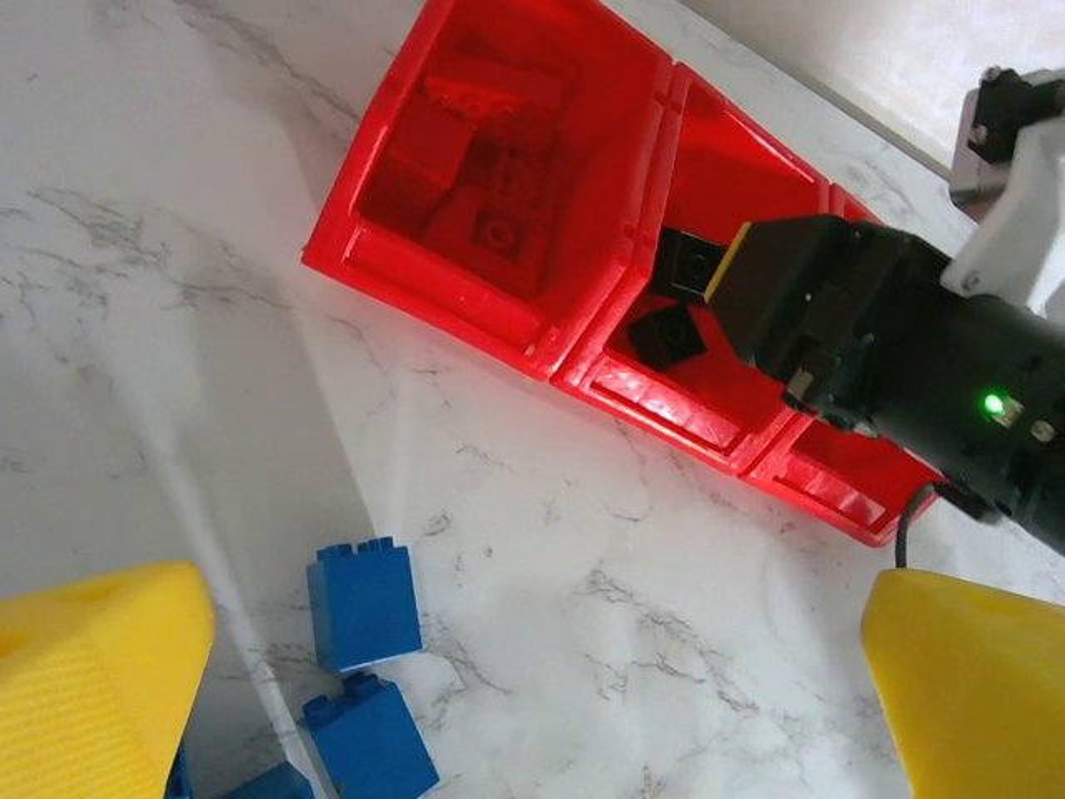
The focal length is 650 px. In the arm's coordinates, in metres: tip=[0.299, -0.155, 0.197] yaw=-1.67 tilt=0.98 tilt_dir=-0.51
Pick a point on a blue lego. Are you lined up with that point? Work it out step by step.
Blue lego: pixel (363, 606)
Spot straight below the gripper: (284, 616)
Offset right in the image ≈ 0.021 m
Offset up in the image ≈ 0.004 m
Image right, in the arm's axes = (cos(yaw), sin(yaw)) = (cos(-1.67), sin(-1.67)) = (-0.099, -0.995)
Image up, in the arm's axes = (-sin(yaw), cos(yaw)) = (0.995, -0.099)
Move = offset right × image right + offset up × image up = 0.021 × (-0.099, -0.995) + 0.004 × (0.995, -0.099) = (0.002, -0.021) m
Target = tip + move = (0.299, -0.155) + (0.002, -0.021) = (0.301, -0.176) m
Length of the move = √(0.002² + (-0.021)²) = 0.021 m
Lined up (within 0.02 m)? 0.021 ≥ 0.02, so no
